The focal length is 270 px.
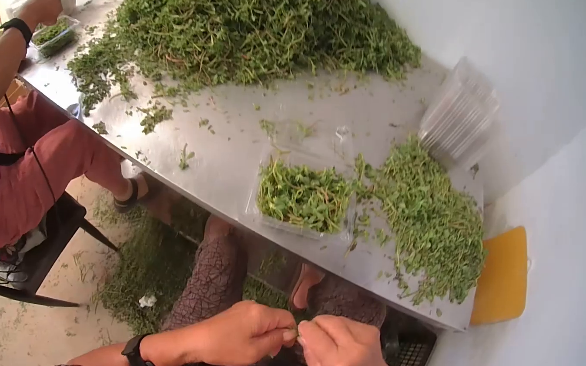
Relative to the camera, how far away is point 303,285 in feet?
2.65

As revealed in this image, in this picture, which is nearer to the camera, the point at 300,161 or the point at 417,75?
the point at 300,161

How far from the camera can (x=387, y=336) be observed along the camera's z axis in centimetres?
90.7

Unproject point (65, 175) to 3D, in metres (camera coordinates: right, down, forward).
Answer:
(-0.522, -0.012, 0.453)

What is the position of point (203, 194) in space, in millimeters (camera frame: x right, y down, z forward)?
(-117, 15, 339)

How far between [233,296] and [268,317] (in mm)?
250

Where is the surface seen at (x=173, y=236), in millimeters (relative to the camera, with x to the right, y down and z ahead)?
(-427, 200, 887)

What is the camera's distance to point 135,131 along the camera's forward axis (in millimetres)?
347

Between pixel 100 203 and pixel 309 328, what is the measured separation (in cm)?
113.0

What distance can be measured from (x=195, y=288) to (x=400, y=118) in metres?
0.52

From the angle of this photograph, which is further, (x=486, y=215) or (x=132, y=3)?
(x=486, y=215)

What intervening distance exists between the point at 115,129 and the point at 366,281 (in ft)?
1.42

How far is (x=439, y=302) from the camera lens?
35.6 cm

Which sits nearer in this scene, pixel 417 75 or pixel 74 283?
pixel 417 75

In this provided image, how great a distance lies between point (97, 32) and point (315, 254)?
0.68 metres

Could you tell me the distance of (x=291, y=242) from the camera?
1.123 feet

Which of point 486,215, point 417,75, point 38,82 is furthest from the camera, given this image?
point 486,215

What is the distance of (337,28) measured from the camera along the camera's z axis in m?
0.54

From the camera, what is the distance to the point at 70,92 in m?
0.34

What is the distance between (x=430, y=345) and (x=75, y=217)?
125.3 cm

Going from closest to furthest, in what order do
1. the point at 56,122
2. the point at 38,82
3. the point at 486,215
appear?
1. the point at 38,82
2. the point at 56,122
3. the point at 486,215

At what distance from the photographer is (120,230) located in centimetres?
94.5

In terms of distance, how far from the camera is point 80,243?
83.9cm
